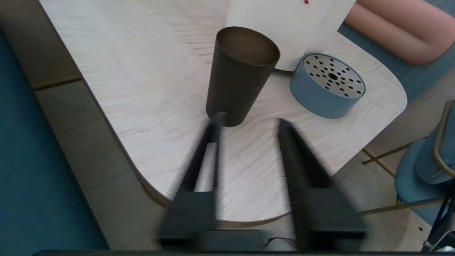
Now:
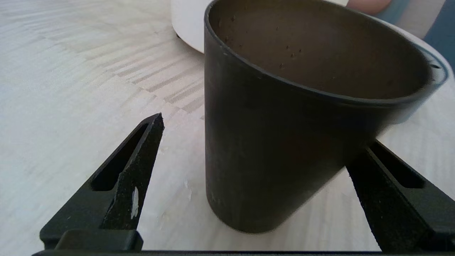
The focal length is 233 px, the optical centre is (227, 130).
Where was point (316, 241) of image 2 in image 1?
[240, 133]
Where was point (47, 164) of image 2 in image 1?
[147, 68]
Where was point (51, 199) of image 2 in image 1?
[146, 79]
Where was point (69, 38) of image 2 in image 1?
[169, 17]
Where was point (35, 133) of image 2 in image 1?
[145, 55]
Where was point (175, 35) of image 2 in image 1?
hidden
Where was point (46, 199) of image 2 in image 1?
[145, 79]
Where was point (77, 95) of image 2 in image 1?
[165, 46]
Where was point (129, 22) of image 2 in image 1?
[203, 16]
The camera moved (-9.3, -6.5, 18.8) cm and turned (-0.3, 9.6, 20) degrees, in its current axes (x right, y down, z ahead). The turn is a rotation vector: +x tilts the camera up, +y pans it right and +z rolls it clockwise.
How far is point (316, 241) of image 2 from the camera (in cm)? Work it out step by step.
Same point in image 1: (240, 133)
Lens distortion: small
Without the rotation = (240, 133) rotated by (0.3, -9.6, -20) degrees = (202, 134)
Shift in x = 202 - 316 = -114 px
Pixels from centre = 202 - 227 = -25 px
Depth = (focal length * move right - pixels from centre * move ahead) / shift = (233 * (-9.3) - (-25) * 18.8) / (-114) = (-2166.9 - (-470)) / (-114) = -1696.9 / (-114) = 14.9 cm
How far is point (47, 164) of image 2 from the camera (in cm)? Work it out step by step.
Same point in image 1: (147, 68)
Lens distortion: small
Without the rotation = (147, 68) rotated by (0.3, -9.6, -20) degrees = (82, 102)
Shift in y = 102 - 164 = -62 px
Pixels from centre = 102 - 130 = -28 px
Depth = (focal length * move down - pixels from centre * move ahead) / shift = (233 * (-6.5) - (-28) * 18.8) / (-62) = (-1514.5 - (-526.4)) / (-62) = -988.1 / (-62) = 15.9 cm
